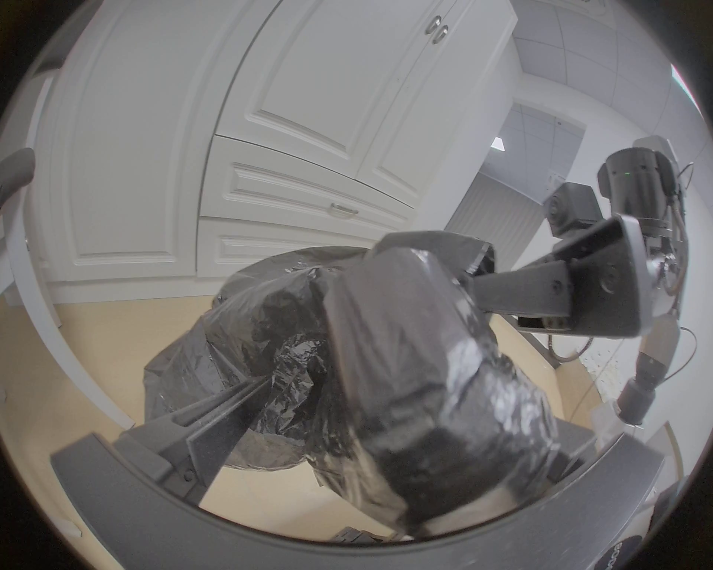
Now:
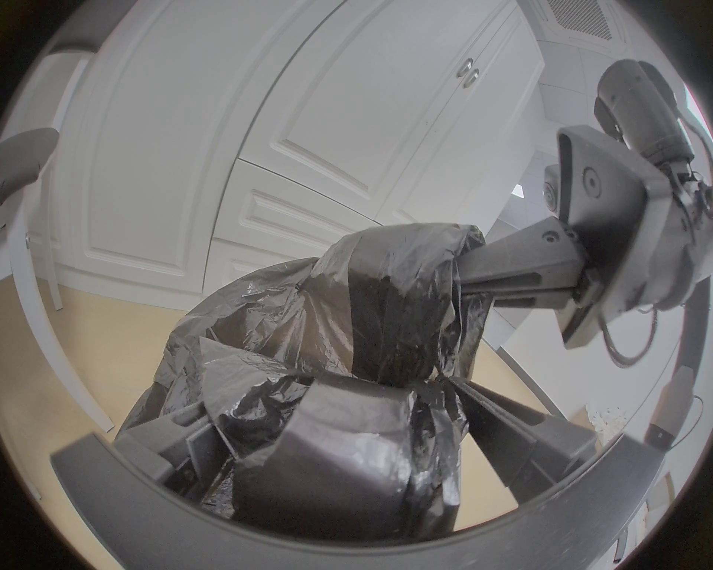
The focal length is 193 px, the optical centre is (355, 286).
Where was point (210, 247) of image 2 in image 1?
[198, 227]
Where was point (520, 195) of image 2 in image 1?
[501, 148]
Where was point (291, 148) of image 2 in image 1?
[266, 117]
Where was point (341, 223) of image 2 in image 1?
[322, 185]
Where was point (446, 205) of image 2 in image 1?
[424, 159]
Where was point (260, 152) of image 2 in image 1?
[236, 125]
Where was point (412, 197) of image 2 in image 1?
[390, 154]
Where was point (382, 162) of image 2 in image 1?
[357, 122]
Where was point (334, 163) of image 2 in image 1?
[310, 127]
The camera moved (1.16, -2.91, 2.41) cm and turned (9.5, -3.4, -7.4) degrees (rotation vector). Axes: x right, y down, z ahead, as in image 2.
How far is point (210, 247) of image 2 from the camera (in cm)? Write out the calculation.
Match in image 1: (198, 227)
Lens distortion: too large to triangulate
Depth by eye ≈ 39.2 cm
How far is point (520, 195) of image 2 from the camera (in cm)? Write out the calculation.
Match in image 1: (501, 148)
Lens distortion: too large to triangulate
Depth by eye ≈ 342.1 cm
